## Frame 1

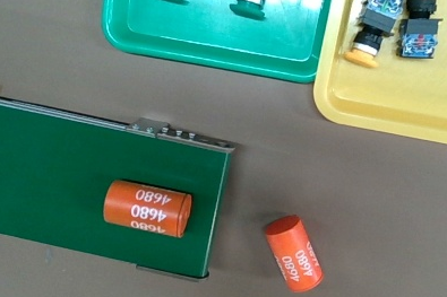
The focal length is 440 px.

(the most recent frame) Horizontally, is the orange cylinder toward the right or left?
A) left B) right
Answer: A
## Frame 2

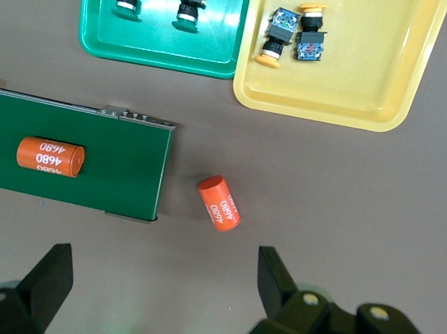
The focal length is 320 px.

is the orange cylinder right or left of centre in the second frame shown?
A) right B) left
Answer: B
